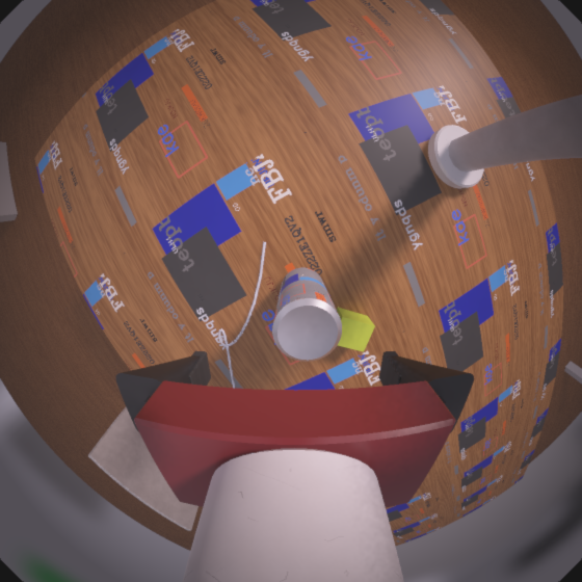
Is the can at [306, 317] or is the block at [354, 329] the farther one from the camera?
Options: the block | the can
the block
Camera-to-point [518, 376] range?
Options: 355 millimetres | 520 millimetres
355 millimetres
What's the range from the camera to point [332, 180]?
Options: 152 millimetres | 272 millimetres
272 millimetres
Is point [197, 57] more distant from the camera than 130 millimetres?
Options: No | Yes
Yes
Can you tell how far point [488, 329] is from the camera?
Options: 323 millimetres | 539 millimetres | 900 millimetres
323 millimetres
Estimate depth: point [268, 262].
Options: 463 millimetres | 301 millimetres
301 millimetres
